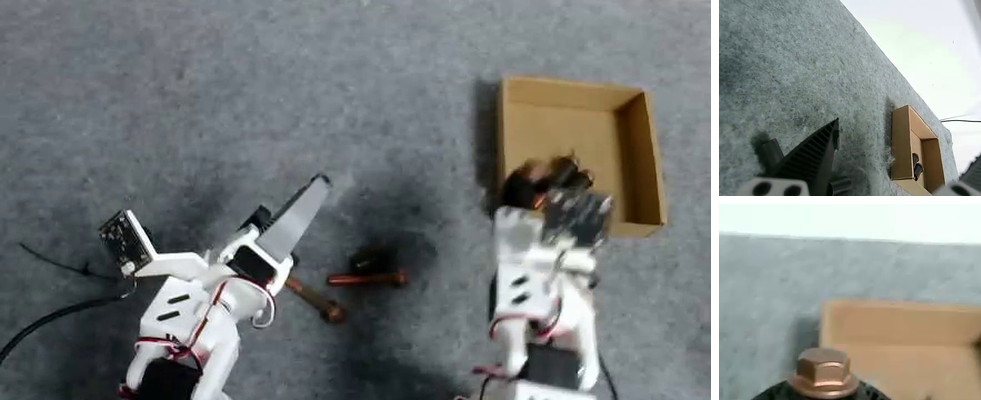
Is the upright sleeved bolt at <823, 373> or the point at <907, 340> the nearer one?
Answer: It's the upright sleeved bolt at <823, 373>.
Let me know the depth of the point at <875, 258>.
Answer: Its depth is about 18.0 in.
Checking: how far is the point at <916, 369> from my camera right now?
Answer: I'd estimate 12.4 in.
